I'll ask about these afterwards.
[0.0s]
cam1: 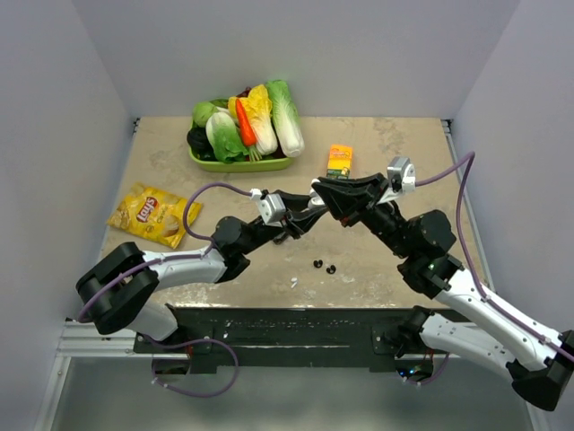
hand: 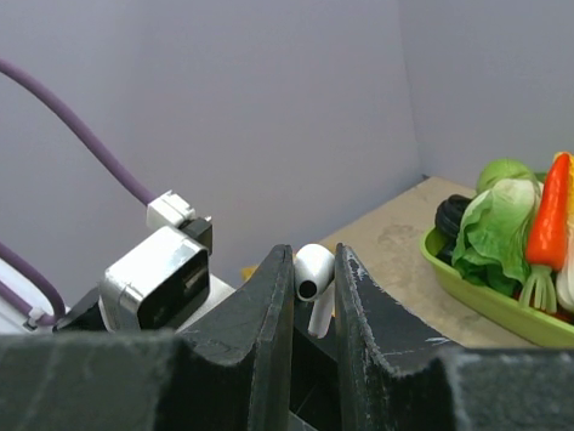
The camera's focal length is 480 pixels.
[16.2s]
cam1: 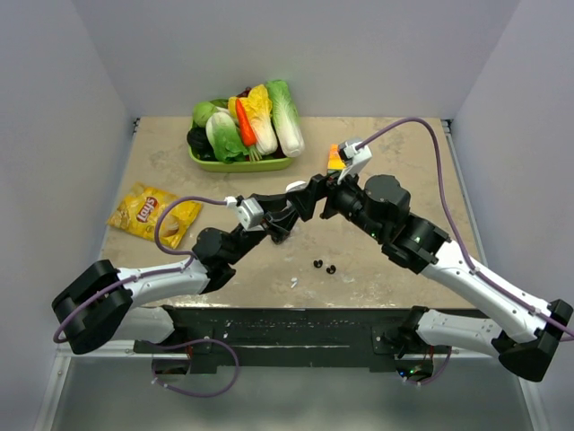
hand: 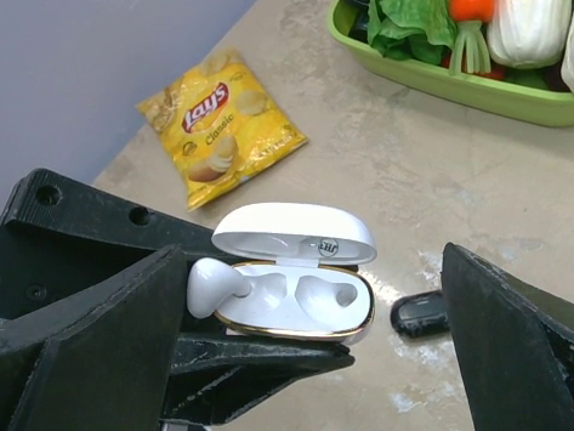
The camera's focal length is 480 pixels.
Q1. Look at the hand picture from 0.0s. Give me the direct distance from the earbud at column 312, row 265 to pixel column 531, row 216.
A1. 20 inches

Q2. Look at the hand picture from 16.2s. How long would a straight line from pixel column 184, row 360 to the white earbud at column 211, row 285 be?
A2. 1 inch

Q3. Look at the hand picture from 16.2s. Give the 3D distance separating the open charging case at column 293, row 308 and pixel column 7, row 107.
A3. 25 inches

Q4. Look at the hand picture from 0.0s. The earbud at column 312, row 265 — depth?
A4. 6 inches

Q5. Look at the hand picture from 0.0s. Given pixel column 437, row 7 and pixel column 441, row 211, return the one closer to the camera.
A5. pixel column 441, row 211

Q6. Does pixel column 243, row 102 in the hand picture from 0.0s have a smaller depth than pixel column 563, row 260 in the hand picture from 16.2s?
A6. no

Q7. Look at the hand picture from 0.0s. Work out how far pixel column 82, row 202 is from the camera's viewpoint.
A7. 29 inches

